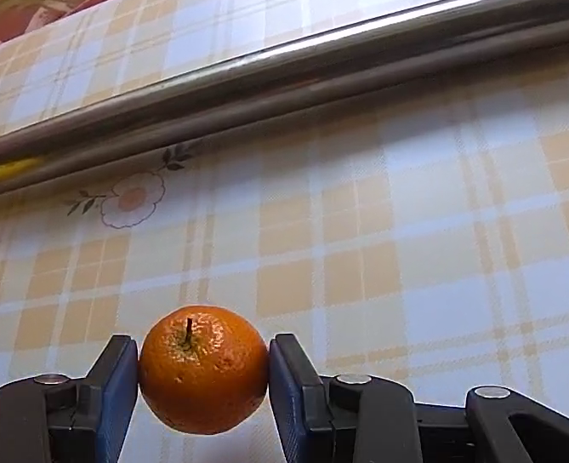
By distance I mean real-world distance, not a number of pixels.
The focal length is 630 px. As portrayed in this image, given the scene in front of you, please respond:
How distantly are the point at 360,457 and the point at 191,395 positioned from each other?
5.9 centimetres

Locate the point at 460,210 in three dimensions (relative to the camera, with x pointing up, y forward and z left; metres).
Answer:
(0.006, 0.204, -0.058)

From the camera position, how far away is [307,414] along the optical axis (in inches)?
3.91

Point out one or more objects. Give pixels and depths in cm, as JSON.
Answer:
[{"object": "short stem", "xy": [188, 335], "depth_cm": 13.2}]

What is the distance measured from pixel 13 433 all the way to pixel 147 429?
0.127m

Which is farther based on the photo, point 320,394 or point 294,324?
point 294,324

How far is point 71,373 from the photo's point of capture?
220 mm

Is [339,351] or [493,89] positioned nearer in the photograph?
[339,351]

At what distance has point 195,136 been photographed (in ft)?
0.852

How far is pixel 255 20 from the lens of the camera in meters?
0.313

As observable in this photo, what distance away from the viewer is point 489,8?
0.714 ft

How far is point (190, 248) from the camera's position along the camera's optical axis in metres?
0.237

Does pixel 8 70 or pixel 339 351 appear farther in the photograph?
pixel 8 70

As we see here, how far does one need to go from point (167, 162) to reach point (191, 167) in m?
0.014

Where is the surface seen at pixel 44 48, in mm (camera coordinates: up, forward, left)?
(121, 388, 157)

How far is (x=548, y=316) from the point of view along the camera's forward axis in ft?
0.569

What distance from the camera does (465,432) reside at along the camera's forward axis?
0.090 m

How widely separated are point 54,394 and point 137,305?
0.450 ft
